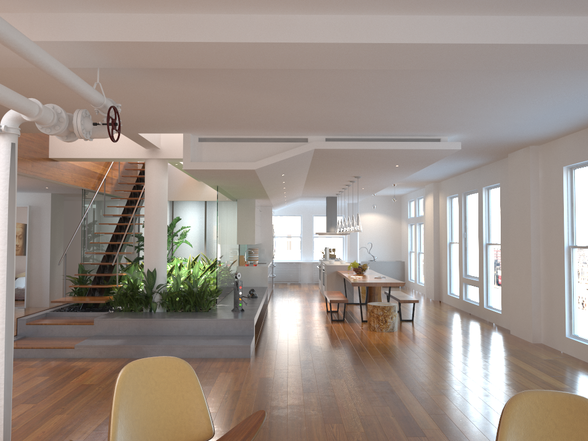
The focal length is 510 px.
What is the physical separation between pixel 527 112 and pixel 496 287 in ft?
14.0

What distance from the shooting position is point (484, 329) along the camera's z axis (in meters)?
7.96

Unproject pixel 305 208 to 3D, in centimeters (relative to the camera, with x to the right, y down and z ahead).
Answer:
(37, -37, 1616)

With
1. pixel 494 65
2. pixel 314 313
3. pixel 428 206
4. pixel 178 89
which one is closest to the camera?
pixel 494 65

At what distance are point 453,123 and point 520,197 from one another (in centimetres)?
235

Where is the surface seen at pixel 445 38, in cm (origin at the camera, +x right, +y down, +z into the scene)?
(93, -111, 312)

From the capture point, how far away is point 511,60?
3407mm

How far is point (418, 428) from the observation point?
384 cm

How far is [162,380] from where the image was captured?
290 cm

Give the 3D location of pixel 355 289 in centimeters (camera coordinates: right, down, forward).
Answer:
(171, 191, 1408)

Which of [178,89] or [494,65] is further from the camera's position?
[178,89]

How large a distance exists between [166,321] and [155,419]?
3995mm

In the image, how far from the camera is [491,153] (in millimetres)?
7669

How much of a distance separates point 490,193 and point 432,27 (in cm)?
650

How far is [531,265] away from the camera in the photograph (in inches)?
275

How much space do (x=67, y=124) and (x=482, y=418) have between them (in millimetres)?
3855

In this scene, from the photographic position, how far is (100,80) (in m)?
4.12

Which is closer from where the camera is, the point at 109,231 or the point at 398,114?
the point at 398,114

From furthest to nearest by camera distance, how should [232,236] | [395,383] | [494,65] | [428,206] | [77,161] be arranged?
[428,206]
[232,236]
[77,161]
[395,383]
[494,65]

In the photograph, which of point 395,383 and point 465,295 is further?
point 465,295

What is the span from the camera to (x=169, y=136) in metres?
7.36

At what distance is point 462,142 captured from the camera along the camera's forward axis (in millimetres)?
6797

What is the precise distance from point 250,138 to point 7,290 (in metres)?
3.64
